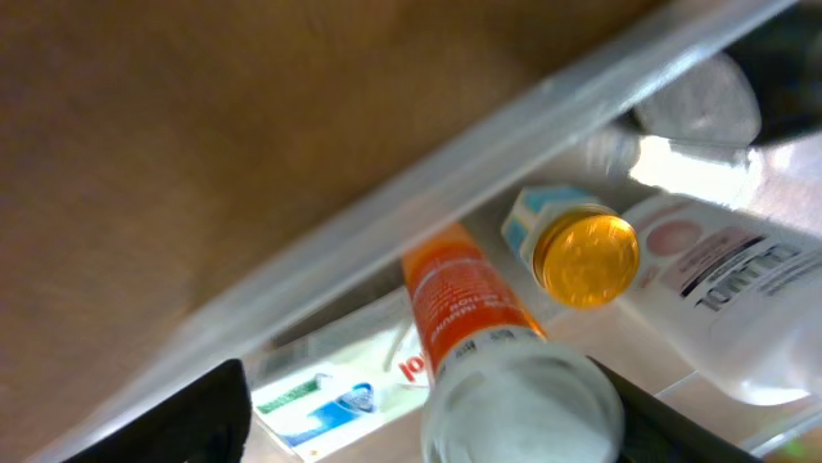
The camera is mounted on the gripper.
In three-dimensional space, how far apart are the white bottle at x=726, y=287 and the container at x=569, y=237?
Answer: Close to 5.4 centimeters.
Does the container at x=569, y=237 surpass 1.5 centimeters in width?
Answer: yes
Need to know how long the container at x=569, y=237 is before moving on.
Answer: 5.9 centimeters end to end.
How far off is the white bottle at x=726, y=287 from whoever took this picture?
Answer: 14.1 centimeters.
